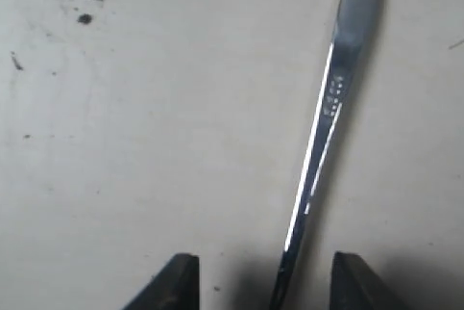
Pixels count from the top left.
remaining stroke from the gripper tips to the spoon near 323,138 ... 3.2 cm
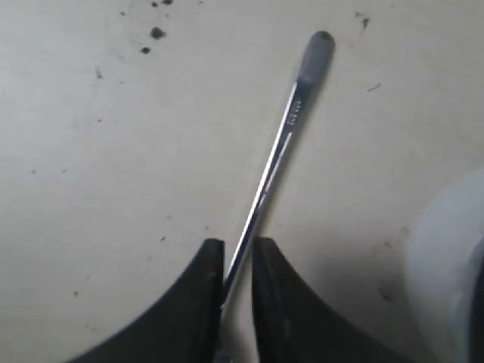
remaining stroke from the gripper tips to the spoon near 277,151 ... 6.6 cm
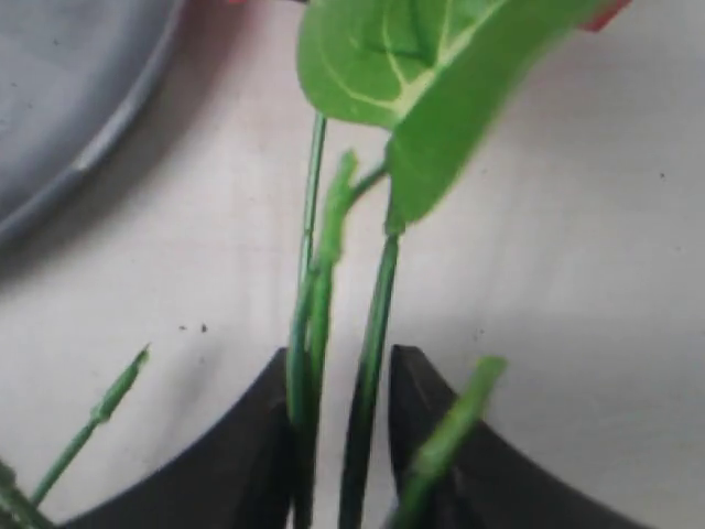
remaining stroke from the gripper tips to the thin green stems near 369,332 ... 3.7 cm
